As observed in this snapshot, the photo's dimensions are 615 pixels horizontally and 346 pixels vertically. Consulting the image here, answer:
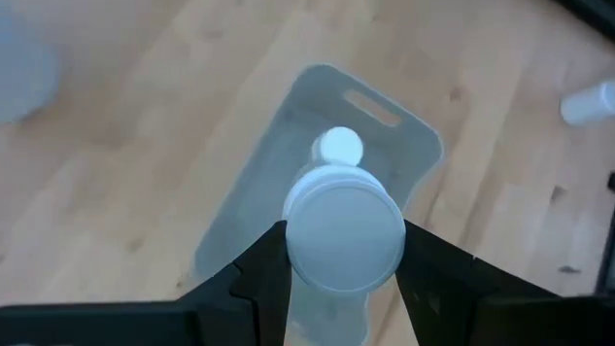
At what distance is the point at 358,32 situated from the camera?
36.1 cm

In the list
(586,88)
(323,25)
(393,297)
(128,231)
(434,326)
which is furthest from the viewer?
(586,88)

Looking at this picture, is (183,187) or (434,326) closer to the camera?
(434,326)

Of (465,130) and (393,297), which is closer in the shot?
(393,297)

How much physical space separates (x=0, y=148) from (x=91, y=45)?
0.385 ft

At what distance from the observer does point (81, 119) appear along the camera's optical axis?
11.06 inches

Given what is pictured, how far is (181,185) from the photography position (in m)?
0.290

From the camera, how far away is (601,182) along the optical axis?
403 mm

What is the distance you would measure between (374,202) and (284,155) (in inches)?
9.02

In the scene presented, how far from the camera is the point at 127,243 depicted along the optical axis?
27.2cm

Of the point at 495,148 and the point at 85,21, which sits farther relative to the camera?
the point at 495,148

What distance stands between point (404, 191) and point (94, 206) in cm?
27.6

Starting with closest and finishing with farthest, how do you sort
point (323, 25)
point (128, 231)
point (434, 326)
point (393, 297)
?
point (434, 326) → point (128, 231) → point (393, 297) → point (323, 25)

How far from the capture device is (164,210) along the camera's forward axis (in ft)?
0.931

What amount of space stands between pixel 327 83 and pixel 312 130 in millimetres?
68

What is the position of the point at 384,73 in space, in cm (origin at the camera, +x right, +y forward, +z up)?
(8.8, 35.9, 11.4)

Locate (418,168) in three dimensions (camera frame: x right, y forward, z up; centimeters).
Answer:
(10.1, 28.7, 0.4)

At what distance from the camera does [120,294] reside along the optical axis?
0.869 ft

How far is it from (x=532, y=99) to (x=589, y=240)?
0.618 ft

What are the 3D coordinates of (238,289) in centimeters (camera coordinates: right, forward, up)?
(-1.4, 6.2, -2.3)

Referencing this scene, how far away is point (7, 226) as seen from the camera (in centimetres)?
25.5

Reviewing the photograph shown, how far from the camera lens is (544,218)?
1.225 feet

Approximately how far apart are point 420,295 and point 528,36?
0.482m
